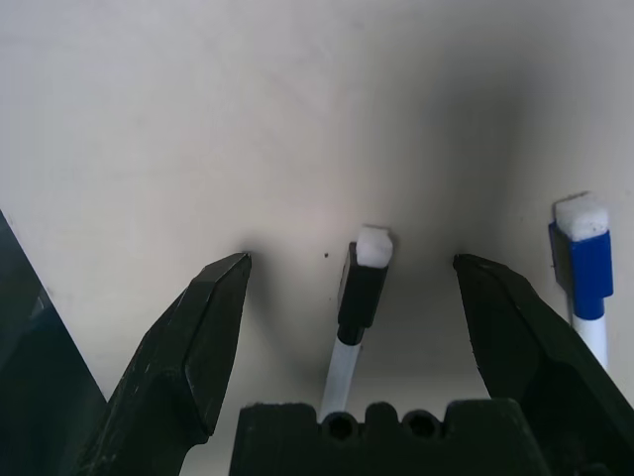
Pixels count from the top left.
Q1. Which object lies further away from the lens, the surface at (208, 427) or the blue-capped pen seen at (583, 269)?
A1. blue-capped pen seen at (583, 269)

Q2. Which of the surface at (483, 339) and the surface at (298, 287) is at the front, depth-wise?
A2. surface at (483, 339)

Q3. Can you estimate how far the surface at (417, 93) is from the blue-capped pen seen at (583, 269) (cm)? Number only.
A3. 6.9

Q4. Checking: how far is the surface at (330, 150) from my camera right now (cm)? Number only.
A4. 10.3

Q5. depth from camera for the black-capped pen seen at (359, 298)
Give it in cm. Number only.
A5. 11.4

